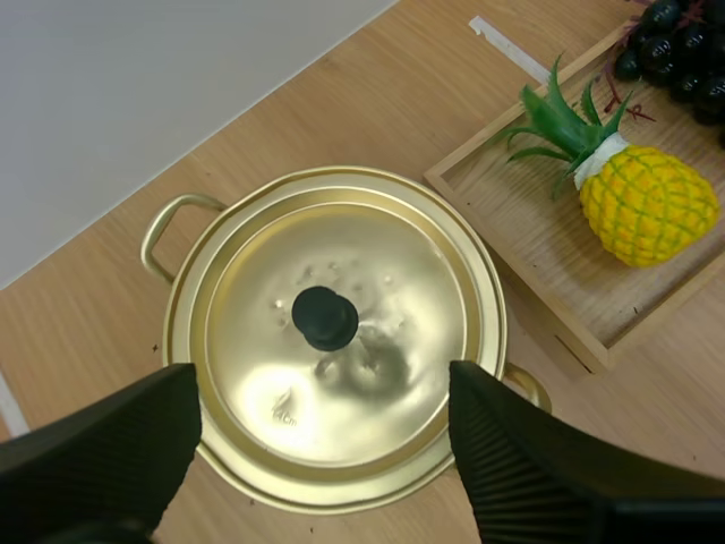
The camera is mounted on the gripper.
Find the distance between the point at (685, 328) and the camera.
About 0.266 m
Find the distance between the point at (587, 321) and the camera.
About 0.267 m
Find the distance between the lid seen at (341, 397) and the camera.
About 0.207 m
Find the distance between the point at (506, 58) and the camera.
About 0.339 m
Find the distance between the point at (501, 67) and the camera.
About 0.337 m
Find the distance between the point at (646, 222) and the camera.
About 0.229 m
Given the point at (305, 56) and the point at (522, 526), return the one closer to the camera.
The point at (522, 526)
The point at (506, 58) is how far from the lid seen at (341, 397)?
About 0.284 m
